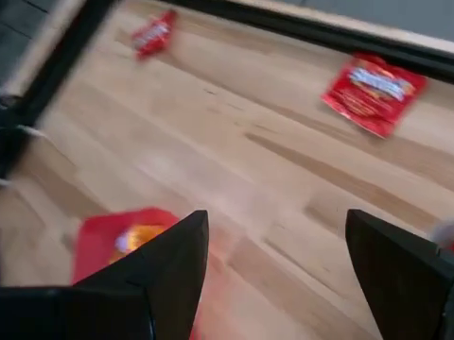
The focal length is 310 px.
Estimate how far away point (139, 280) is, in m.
0.059
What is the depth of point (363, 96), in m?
0.321
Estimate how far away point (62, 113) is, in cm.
54.2
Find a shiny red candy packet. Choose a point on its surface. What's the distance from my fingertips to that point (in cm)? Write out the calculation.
Where the fingertips would meet: at (282, 222), depth ~ 10.9 cm
Shiny red candy packet: at (374, 90), depth ~ 31.7 cm
Forward = object depth - fingertip depth = 31.7 - 10.9 = 20.8 cm
Right of the fingertips ~ 11.5 cm
Down from the fingertips ~ -10.1 cm
Straight-line distance = sqrt(forward**2 + right**2 + down**2) = sqrt(20.8**2 + 11.5**2 + (-10.1)**2) = 25.8 cm
